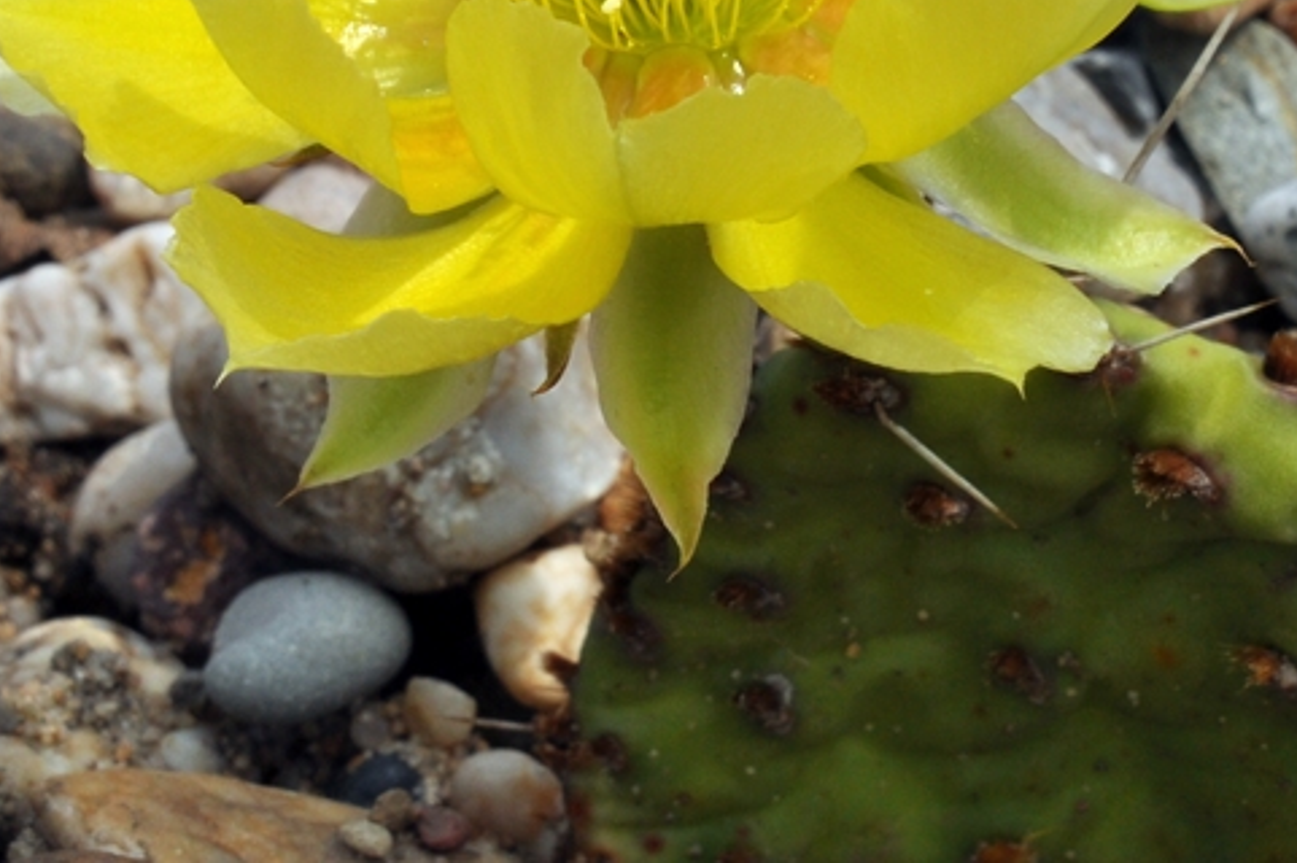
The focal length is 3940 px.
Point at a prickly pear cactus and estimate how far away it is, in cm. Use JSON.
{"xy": [1096, 640], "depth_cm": 23.4}
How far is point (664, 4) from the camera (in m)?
0.233
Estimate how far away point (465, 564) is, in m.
0.278
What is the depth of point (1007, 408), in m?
0.226
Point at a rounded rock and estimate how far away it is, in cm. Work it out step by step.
Position in the image: (303, 648)
Edges: (203, 680), (405, 616)
Size in the image = sqrt((405 - 203)^2 + (680 - 616)^2) = 212 px
Actual size ≈ 1.5 cm
Depth = focal length * actual size / size in the image = 3940 * 1.5 / 212 = 27.9 cm
